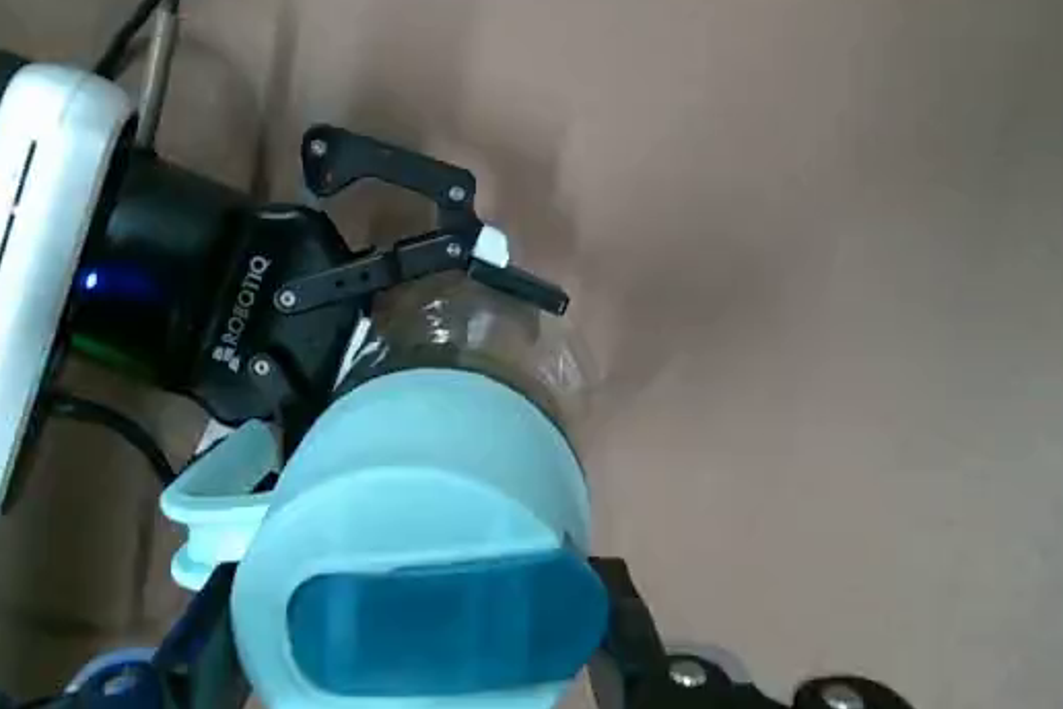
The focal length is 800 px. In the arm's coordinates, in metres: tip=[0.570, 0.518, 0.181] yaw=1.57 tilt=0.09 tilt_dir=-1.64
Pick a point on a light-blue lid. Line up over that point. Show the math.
Light-blue lid: at (423, 598)
Going straight down, the gripper lands at: (426, 583)
Offset right in the image: about 0.004 m
Offset up in the image: about 0.013 m
Image right, in the arm's axes = (cos(yaw), sin(yaw)) = (cos(1.57), sin(1.57)) = (0.001, 1.000)
Image up, in the arm's axes = (-sin(yaw), cos(yaw)) = (-1.000, 0.001)
Move = offset right * image right + offset up * image up = 0.004 * (0.001, 1.000) + 0.013 * (-1.000, 0.001) = (-0.013, 0.004) m
Target = tip + move = (0.570, 0.518) + (-0.013, 0.004) = (0.557, 0.522) m
Distance to move = sqrt((-0.013)^2 + 0.004^2) = 0.014 m
Already lined up (within 0.02 m)? 0.014 < 0.02, so yes
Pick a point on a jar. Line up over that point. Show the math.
Jar: at (499, 332)
Going straight down, the gripper lands at: (426, 583)
Offset right in the image: about 0.009 m
Offset up in the image: about 0.035 m
Image right, in the arm's axes = (cos(yaw), sin(yaw)) = (cos(1.57), sin(1.57)) = (0.001, 1.000)
Image up, in the arm's axes = (-sin(yaw), cos(yaw)) = (-1.000, 0.001)
Move = offset right * image right + offset up * image up = 0.009 * (0.001, 1.000) + 0.035 * (-1.000, 0.001) = (-0.035, 0.009) m
Target = tip + move = (0.570, 0.518) + (-0.035, 0.009) = (0.535, 0.527) m
Distance to move = sqrt((-0.035)^2 + 0.009^2) = 0.036 m
Already lined up (within 0.02 m)? 0.036 >= 0.02, so no
